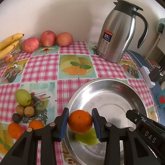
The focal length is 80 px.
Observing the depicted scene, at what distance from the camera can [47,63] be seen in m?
0.241

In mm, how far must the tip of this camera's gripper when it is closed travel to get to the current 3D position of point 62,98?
73

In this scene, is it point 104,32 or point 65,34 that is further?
point 65,34

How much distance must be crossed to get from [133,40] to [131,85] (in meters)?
0.362

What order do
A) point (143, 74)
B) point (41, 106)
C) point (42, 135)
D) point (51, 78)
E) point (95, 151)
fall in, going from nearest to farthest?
point (42, 135) → point (95, 151) → point (41, 106) → point (51, 78) → point (143, 74)

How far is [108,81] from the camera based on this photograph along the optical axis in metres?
0.199

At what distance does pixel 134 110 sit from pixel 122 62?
256 mm

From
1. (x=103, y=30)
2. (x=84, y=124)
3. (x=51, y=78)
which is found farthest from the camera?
(x=103, y=30)

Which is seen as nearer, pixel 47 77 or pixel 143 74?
pixel 47 77

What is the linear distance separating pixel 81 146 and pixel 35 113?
13.0cm

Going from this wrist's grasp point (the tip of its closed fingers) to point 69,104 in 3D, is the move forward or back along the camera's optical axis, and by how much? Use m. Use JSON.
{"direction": "forward", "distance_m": 0.020}

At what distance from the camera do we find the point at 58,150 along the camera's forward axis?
113 millimetres

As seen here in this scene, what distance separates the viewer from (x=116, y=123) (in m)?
0.168

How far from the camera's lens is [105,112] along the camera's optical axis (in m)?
0.181

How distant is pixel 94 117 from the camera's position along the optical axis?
9.0cm

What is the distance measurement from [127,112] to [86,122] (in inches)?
4.06

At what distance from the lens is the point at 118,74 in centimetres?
26.4

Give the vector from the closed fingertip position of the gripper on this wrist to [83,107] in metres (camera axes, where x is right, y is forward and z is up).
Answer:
(0.007, 0.050, -0.012)

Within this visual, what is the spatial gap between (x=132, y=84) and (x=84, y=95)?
0.201 m

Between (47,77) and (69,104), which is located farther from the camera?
(47,77)

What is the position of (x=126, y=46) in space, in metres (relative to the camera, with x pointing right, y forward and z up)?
(0.176, 0.251, 0.145)

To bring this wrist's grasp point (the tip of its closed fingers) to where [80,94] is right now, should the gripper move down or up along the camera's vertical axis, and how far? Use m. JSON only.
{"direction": "up", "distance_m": 0.021}

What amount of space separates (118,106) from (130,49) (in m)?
0.458

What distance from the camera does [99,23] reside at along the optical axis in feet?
0.999

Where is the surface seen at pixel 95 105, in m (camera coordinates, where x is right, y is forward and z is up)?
(0.032, 0.187, -0.057)

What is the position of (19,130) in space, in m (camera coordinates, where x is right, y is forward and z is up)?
(-0.135, 0.102, -0.099)
